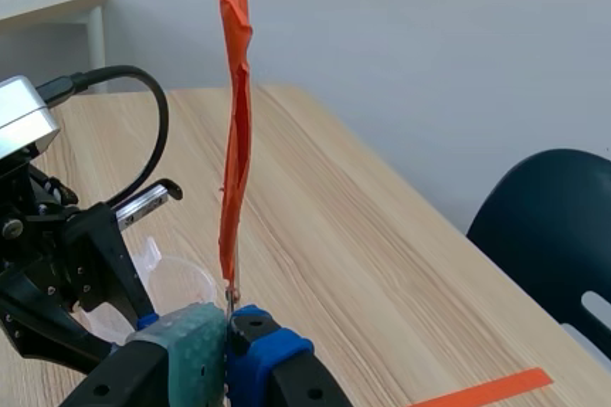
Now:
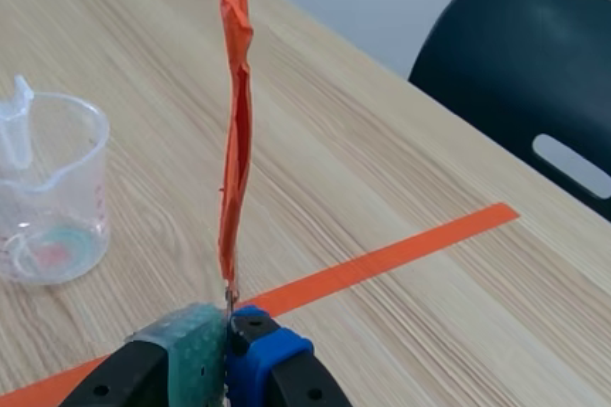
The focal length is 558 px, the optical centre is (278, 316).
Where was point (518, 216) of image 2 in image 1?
[551, 382]
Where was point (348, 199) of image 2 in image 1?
[401, 350]
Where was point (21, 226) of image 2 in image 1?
hidden
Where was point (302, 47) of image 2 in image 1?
[378, 196]
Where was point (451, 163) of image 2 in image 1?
[497, 324]
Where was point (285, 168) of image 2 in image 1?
[351, 315]
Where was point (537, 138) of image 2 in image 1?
[586, 294]
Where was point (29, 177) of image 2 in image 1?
hidden
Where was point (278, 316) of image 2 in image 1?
out of view
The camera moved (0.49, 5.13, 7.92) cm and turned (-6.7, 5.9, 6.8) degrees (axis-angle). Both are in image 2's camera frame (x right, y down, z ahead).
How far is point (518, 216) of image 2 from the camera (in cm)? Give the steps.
In image 1: (551, 382)
Lens distortion: small
Without the rotation = (551, 382) rotated by (6.7, -5.9, -6.8) degrees = (484, 287)
Parallax in y = 287 - 216 = 71 px
Pixels from centre = 287 - 316 = -29 px
Depth = (focal length * move down - pixels from centre * move ahead) / parallax = (558 * 5.13 - (-29) * 7.92) / 71 = (2862.54 - (-229.68)) / 71 = 3092.22 / 71 = 43.6 cm
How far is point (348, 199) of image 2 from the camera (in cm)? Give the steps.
In image 1: (401, 350)
Lens distortion: small
Without the rotation = (401, 350) rotated by (6.7, -5.9, -6.8) degrees = (341, 274)
Parallax in y = 274 - 199 = 75 px
Pixels from centre = 274 - 316 = -42 px
Depth = (focal length * move down - pixels from centre * move ahead) / parallax = (558 * 5.13 - (-42) * 7.92) / 75 = (2862.54 - (-332.64)) / 75 = 3195.18 / 75 = 42.6 cm
